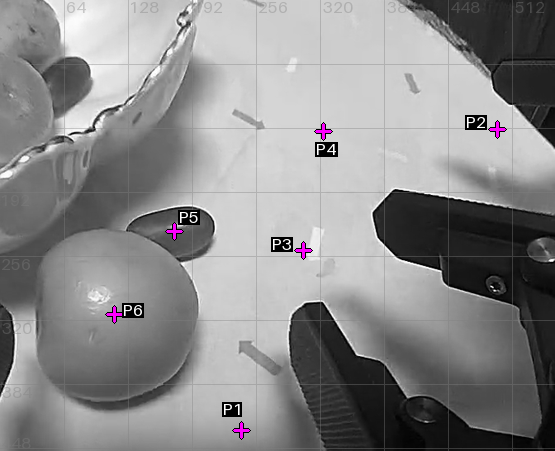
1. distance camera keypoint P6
11.5 cm from the camera.
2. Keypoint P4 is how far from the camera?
Around 22.7 cm.
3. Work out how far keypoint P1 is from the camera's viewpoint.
Keypoint P1 sits about 14.2 cm away.
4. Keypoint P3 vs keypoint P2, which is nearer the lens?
That would be keypoint P3.
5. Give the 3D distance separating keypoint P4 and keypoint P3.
Just about 6.7 cm.
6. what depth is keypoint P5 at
About 16.9 cm from the camera.
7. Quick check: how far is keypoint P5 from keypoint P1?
approx 6.9 cm
